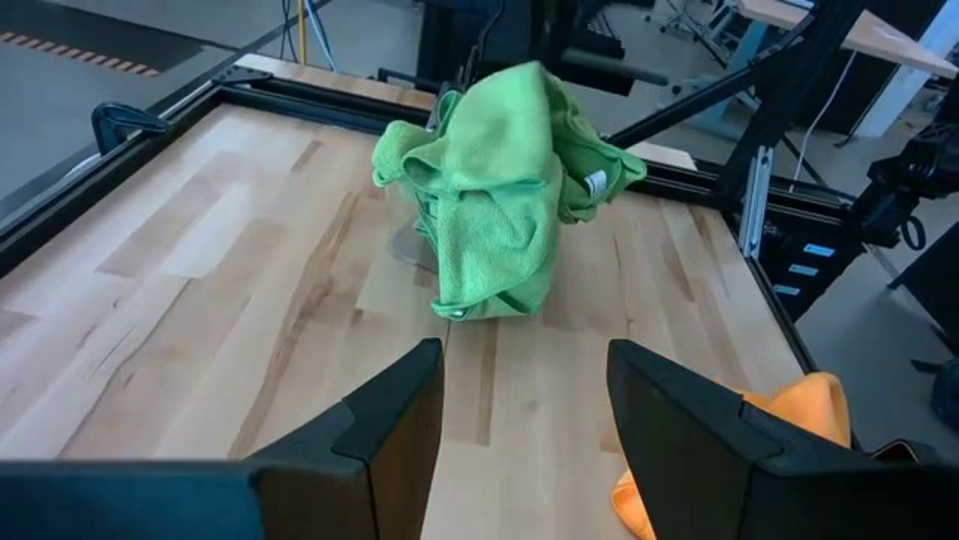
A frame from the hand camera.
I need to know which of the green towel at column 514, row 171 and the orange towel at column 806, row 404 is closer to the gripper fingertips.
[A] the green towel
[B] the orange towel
A
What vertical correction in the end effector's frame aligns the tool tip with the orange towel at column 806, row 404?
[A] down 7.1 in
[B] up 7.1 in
A
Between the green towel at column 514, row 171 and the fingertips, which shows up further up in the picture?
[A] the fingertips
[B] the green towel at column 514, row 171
B
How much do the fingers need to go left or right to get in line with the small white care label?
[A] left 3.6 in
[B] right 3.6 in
B
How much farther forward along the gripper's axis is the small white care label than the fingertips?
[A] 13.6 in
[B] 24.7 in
A
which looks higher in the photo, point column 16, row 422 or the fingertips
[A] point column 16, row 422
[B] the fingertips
B
